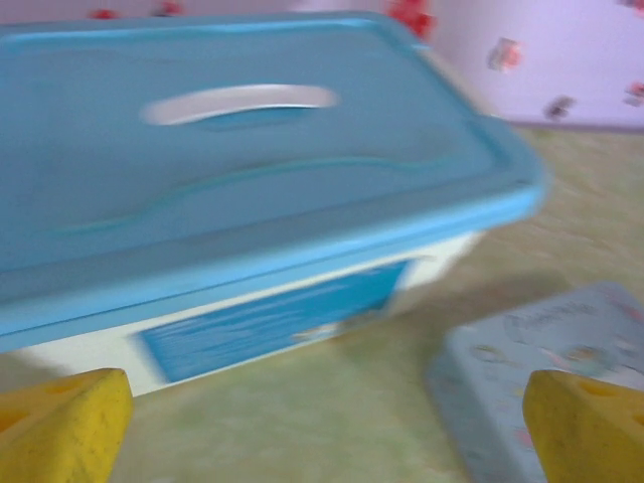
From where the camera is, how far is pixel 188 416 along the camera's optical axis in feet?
0.97

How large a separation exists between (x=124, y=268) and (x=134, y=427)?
0.19 metres

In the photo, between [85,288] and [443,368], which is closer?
[85,288]

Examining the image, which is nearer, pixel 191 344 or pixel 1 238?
pixel 1 238

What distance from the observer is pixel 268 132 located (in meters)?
0.23

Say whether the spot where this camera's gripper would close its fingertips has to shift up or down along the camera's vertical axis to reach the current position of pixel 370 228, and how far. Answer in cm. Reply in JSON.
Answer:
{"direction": "up", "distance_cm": 3.6}

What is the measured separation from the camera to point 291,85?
0.26 meters

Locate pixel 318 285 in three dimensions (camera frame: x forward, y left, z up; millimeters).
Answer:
(245, 2, -27)

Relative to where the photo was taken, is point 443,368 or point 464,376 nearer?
point 464,376

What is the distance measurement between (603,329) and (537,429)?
269 mm

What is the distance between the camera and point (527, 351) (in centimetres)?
28.1

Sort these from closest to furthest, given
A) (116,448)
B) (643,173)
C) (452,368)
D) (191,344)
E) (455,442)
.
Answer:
1. (116,448)
2. (191,344)
3. (452,368)
4. (455,442)
5. (643,173)

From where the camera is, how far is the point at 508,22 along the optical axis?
493mm

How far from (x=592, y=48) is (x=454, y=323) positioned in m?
0.45

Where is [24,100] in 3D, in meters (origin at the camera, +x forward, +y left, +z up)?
(0.225, 0.171, 0.081)

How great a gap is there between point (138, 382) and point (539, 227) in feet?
1.47

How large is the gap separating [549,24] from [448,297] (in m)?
0.39

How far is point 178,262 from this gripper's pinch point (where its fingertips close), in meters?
0.10

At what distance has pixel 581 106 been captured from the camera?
1.996 ft

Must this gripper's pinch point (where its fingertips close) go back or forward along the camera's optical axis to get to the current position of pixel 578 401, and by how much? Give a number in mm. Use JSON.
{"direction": "back", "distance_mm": 19}

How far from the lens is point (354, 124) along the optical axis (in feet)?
0.81

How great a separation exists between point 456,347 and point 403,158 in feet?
0.46

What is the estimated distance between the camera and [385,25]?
1.111 ft

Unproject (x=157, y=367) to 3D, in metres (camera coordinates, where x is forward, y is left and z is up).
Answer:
(0.259, 0.109, -0.084)

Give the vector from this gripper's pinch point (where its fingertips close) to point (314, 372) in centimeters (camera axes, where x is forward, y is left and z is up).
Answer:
(23.4, 0.7, -8.0)

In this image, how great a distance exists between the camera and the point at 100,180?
19.3 cm

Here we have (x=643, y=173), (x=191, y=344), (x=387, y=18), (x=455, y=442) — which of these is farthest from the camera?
(x=643, y=173)
